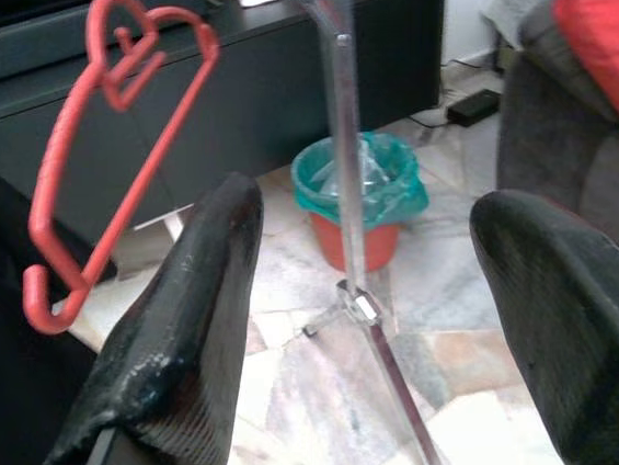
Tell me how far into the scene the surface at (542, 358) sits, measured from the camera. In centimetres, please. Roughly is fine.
~8 cm
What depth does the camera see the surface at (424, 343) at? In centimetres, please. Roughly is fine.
~81 cm
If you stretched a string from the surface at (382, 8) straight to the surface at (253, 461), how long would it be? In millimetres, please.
~840 mm
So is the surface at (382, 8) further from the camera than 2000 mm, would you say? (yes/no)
no
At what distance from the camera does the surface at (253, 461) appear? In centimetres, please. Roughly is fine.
~69 cm
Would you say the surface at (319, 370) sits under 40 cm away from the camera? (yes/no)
no
